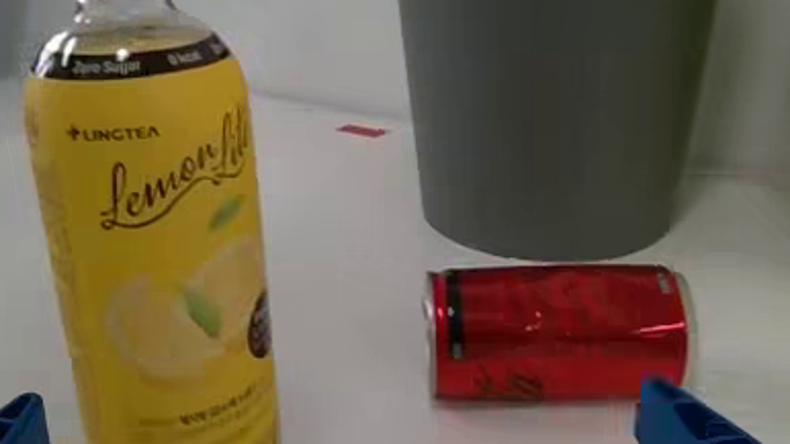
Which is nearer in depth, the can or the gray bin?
The can is nearer the lens.

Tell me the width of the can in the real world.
roughly 6 cm

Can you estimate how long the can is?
That's around 10 cm.

